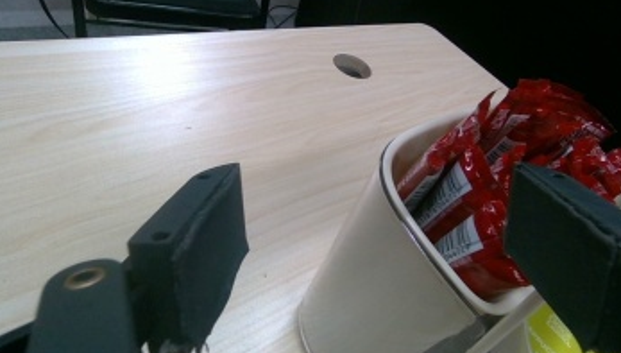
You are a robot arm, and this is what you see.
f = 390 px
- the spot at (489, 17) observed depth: 39 in
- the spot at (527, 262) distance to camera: 3 in
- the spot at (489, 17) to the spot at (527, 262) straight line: 43 in
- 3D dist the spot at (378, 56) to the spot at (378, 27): 3 in
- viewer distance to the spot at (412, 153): 7 in
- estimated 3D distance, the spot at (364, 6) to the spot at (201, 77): 49 in
